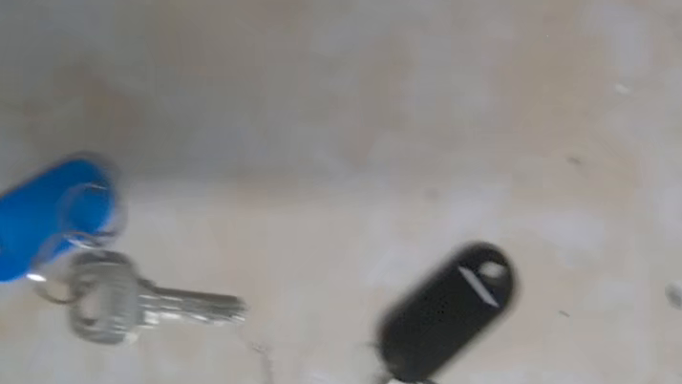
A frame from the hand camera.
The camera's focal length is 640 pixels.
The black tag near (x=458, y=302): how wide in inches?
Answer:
0.9 inches
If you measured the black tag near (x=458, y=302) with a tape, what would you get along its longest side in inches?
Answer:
1.9 inches
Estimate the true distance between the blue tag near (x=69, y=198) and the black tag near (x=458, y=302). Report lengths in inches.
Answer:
4.7 inches
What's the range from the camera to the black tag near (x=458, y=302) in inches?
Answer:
7.7 inches
